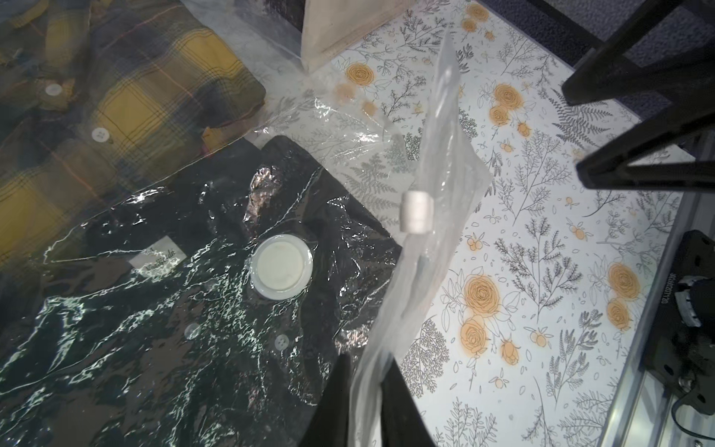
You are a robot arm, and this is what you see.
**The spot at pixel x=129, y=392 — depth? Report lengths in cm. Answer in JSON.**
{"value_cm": 18.0}

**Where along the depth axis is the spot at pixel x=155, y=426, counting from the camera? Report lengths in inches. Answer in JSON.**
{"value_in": 7.0}

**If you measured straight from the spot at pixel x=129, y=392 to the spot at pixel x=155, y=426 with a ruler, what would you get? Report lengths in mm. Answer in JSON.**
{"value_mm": 29}

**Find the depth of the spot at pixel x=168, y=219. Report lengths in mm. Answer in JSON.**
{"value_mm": 218}

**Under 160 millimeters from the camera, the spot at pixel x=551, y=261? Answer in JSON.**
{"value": false}

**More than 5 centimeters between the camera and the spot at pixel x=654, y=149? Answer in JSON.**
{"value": true}

